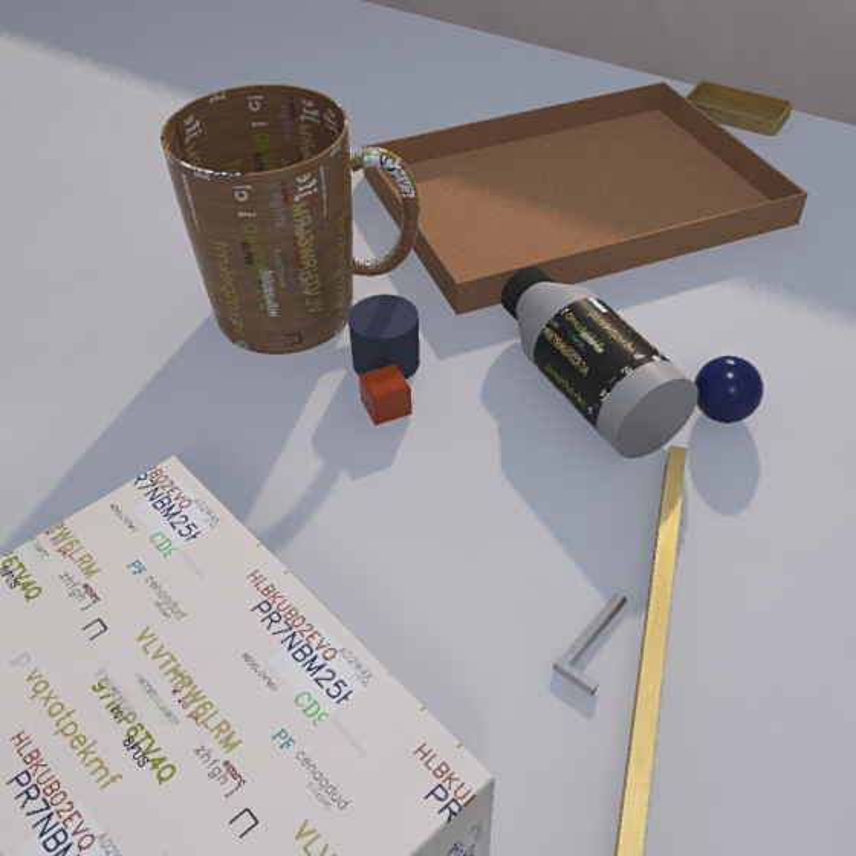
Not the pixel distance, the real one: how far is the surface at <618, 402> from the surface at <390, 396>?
~11.6 cm
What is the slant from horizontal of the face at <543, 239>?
~0°
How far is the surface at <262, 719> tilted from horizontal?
~0°
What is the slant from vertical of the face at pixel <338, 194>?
~2°
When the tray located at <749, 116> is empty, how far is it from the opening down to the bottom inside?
~0.9 cm
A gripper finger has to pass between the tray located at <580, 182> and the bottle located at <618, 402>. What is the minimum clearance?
~2.0 cm
